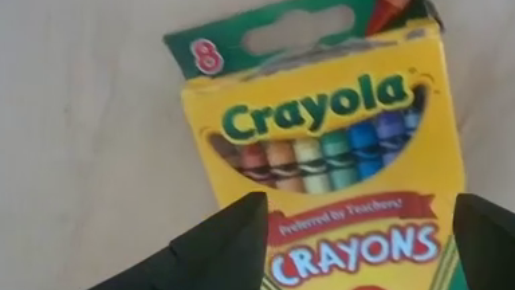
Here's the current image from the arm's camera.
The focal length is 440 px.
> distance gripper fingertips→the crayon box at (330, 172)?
approximately 13mm
